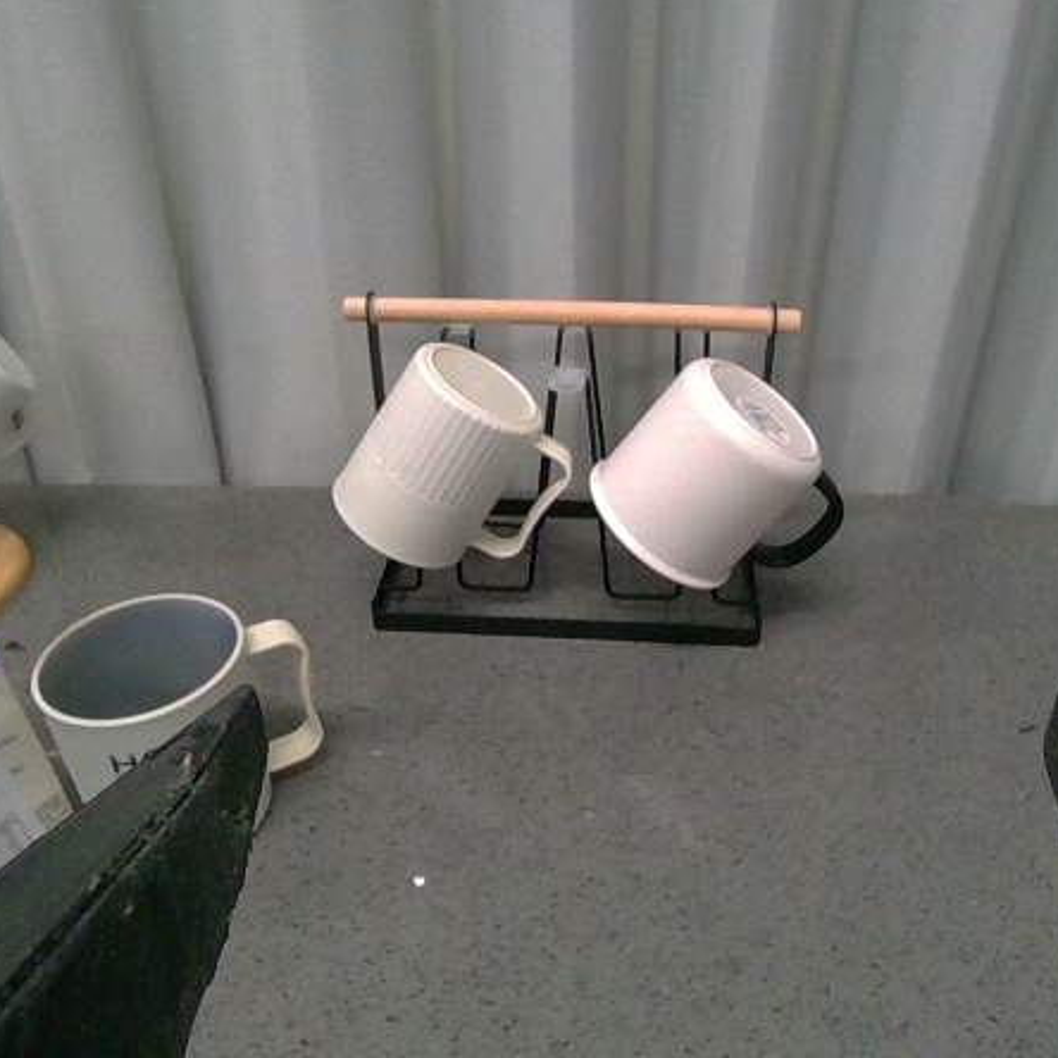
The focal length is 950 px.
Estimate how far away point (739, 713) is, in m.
0.497
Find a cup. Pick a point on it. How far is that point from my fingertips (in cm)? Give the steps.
Where the fingertips would meet: pixel (633, 710), depth ≈ 10.0 cm
Cup: pixel (449, 439), depth ≈ 47.2 cm
Ahead = object depth - fingertip depth = 47.2 - 10.0 = 37.2 cm
Right of the fingertips ≈ -6.2 cm
Down from the fingertips ≈ -5.1 cm
Total distance = √(ahead² + right² + down²) = √(37.2² + (-6.2)² + (-5.1)²) = 38.1 cm
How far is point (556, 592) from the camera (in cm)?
58.3
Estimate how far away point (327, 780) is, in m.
0.456
